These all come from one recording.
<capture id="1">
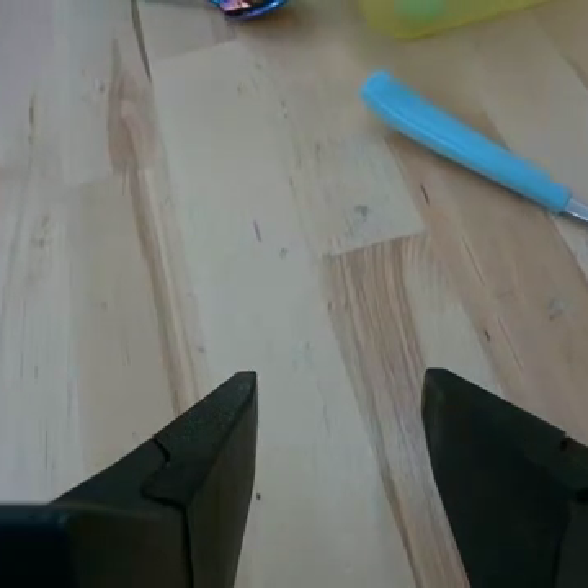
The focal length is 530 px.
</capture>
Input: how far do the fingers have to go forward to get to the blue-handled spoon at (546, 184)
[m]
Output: 0.095 m.
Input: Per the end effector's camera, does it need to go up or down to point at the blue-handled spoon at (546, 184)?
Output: Up.
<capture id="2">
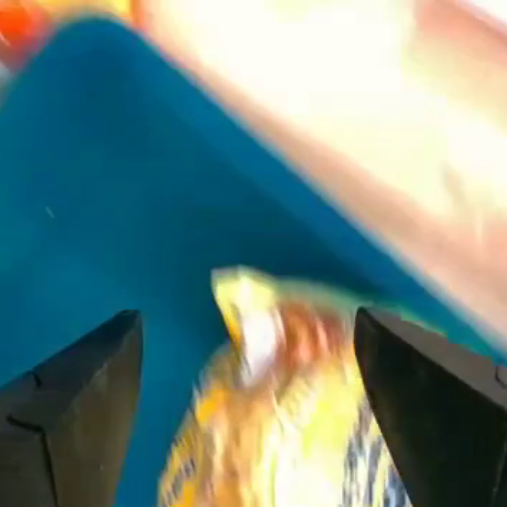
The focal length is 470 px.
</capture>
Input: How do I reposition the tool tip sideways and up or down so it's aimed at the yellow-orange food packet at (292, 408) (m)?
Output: 0.017 m right; 0.052 m down.
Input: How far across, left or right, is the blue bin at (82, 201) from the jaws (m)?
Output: 0.073 m left.
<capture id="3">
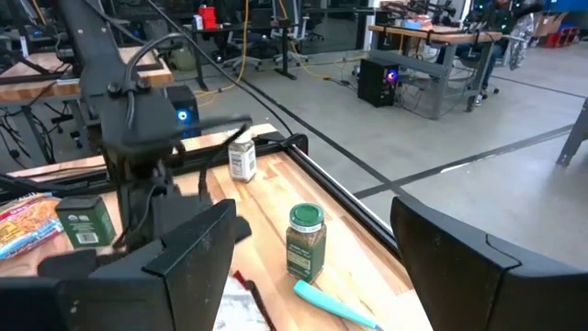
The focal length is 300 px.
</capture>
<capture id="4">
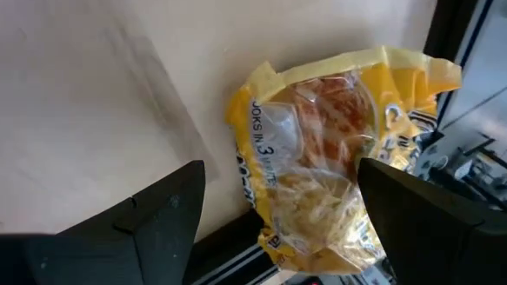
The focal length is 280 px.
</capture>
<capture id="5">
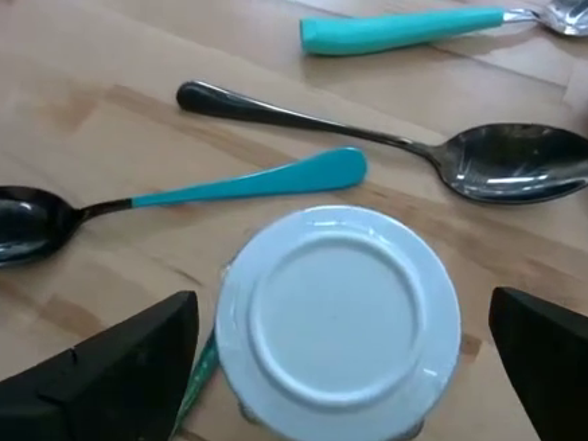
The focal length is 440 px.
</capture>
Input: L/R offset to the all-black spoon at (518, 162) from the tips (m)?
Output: 0.075 m right.
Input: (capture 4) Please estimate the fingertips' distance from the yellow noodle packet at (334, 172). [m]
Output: 0.018 m.
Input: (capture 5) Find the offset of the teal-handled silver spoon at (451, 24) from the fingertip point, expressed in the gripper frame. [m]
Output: 0.062 m right; 0.081 m up; 0.162 m forward.
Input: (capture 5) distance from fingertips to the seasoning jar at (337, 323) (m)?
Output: 0.032 m.
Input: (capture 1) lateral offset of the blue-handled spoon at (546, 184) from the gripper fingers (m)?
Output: 0.080 m right.
